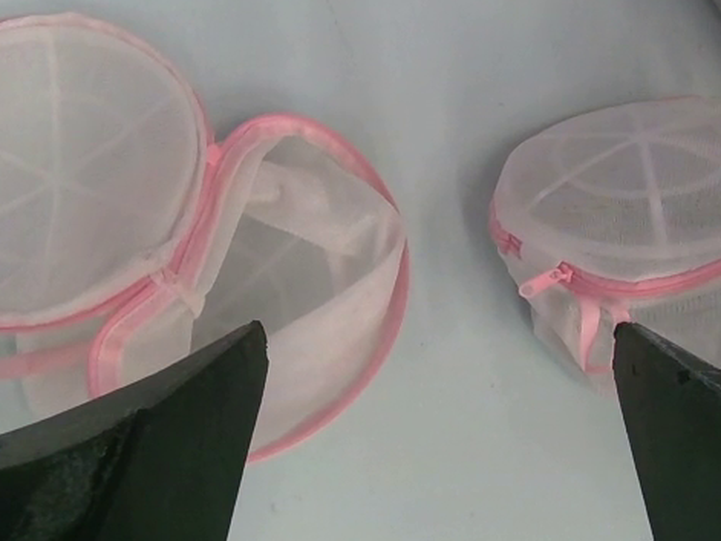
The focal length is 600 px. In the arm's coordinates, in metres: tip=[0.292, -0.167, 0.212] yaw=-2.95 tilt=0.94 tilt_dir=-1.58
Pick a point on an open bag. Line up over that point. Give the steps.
Open bag: pixel (305, 299)
Spot straight below the gripper: (355, 312)
Gap right in the image ≈ -0.024 m
Gap up in the image ≈ 0.007 m
Image right, in the arm's axes = (cos(yaw), sin(yaw)) = (cos(-2.95), sin(-2.95)) = (-0.982, -0.190)
Image up, in the arm's axes = (-sin(yaw), cos(yaw)) = (0.190, -0.982)
Move = gap right × image right + gap up × image up = -0.024 × (-0.982, -0.190) + 0.007 × (0.190, -0.982) = (0.025, -0.002) m
Goal = tip + move = (0.292, -0.167) + (0.025, -0.002) = (0.317, -0.169) m
Length of the move = √(0.025² + (-0.002)²) = 0.025 m
Already lined up (within 0.02 m)? 0.025 ≥ 0.02, so no
